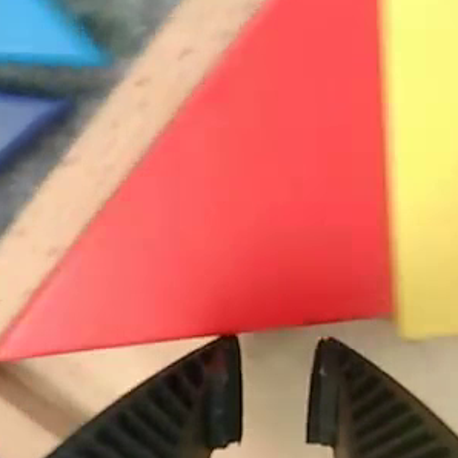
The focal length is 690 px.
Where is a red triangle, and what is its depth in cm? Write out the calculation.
Pixel: (245, 226)
Opposite edges: (176, 116), (389, 282)
Span in pixels = sqrt((389 - 176)^2 + (282 - 116)^2) = 270 px
Physical span ≈ 4.3 cm
Distance from the camera = focal length * physical span / span in pixels = 690 * 4.3 / 270 = 11.0 cm
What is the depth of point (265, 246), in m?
0.112
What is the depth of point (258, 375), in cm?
12.6
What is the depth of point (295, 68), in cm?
10.6
